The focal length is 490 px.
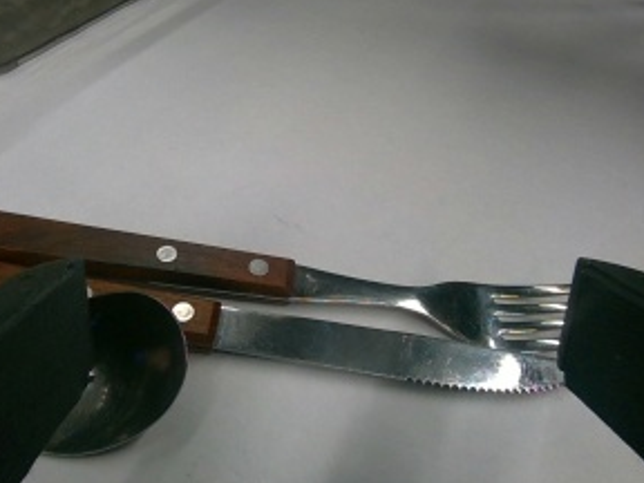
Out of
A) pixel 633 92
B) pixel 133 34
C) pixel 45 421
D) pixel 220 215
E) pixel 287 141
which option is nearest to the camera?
pixel 45 421

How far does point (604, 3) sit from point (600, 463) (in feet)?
1.037

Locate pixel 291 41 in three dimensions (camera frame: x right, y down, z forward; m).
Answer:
(-0.015, -0.099, 0.238)

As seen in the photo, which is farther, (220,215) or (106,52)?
(106,52)

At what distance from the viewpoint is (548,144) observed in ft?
0.729

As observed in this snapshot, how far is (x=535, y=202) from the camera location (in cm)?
19.6

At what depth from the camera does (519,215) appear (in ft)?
0.622

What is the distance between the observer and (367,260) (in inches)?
6.37

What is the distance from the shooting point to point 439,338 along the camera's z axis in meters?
0.149

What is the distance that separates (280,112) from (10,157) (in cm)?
10.3

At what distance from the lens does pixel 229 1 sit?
252 mm

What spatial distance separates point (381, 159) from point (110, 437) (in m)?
0.137

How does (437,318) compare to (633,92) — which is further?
(633,92)

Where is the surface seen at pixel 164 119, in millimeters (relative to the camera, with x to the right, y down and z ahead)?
(-62, -48, 185)

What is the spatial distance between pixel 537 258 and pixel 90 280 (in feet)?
0.484

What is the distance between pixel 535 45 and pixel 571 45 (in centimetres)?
2.4

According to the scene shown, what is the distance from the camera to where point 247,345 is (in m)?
0.129

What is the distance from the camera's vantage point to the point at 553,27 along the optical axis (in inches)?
11.77

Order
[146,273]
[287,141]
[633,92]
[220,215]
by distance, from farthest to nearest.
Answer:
1. [633,92]
2. [287,141]
3. [220,215]
4. [146,273]

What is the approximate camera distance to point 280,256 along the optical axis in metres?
0.156

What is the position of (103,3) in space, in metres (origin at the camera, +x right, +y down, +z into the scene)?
(-0.101, -0.111, 0.215)

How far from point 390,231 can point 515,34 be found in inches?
7.18
